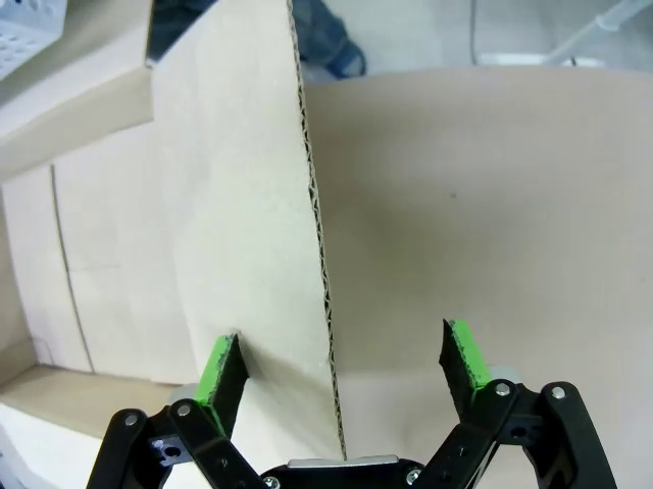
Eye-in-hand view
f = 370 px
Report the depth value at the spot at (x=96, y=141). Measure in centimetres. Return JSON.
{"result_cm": 29.3}

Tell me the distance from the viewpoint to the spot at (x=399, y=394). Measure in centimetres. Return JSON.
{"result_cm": 29.7}

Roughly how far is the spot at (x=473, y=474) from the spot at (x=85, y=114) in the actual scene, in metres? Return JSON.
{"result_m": 0.307}

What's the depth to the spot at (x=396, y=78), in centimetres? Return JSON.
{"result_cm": 25.2}

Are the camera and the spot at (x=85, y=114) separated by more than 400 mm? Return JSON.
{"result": false}

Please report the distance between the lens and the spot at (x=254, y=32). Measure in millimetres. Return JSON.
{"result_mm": 117}

